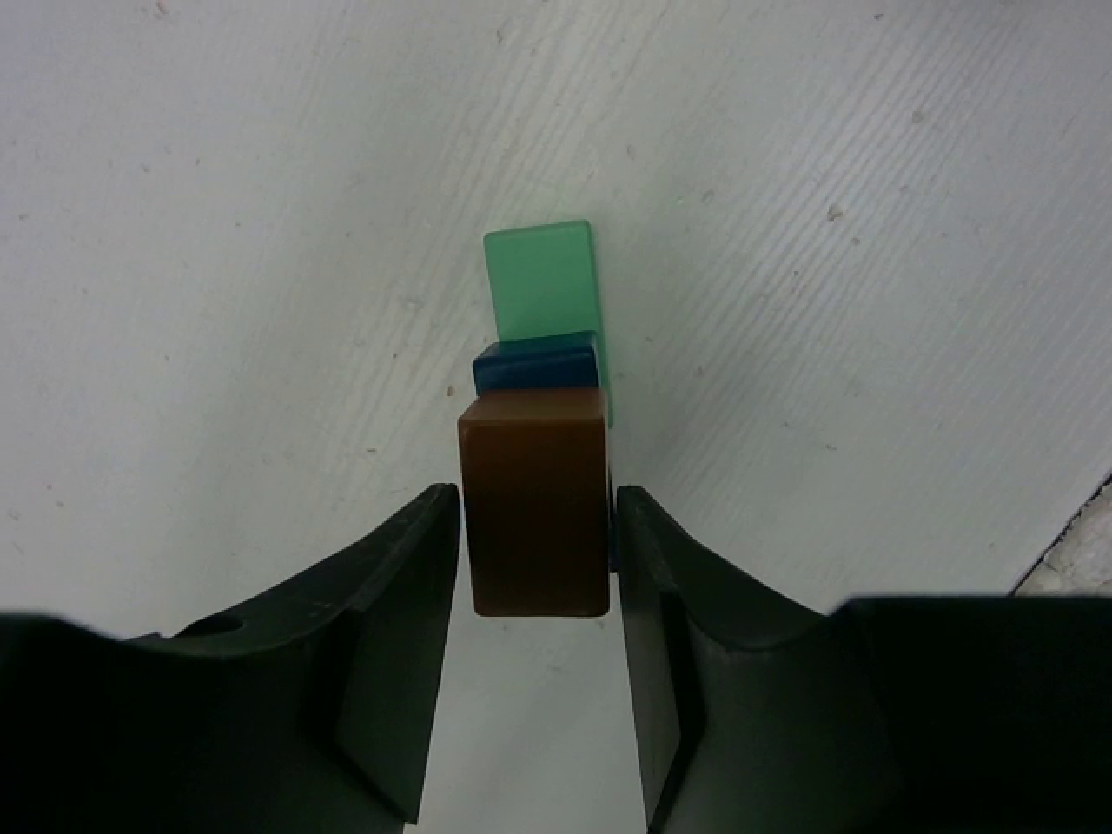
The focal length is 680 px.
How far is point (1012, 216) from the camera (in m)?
0.188
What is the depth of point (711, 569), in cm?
9.6
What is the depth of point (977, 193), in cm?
18.7
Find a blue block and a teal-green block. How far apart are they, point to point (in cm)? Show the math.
Blue block: at (549, 360), depth ≈ 16.4 cm
Teal-green block: at (542, 264), depth ≈ 18.9 cm
Offset across the image ≈ 2.9 cm
Depth offset = 18.9 - 16.4 = 2.5 cm
Total distance = sqrt(offset across the image^2 + depth offset^2) = sqrt(2.9^2 + 2.5^2) = 3.8 cm
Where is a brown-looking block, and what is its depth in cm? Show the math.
Position in the image: (530, 443)
Opposite edges: (464, 503), (607, 503)
Span in pixels = 607 - 464 = 143 px
True span ≈ 3.0 cm
Depth = focal length * true span / span in pixels = 680 * 3.0 / 143 = 14.3 cm
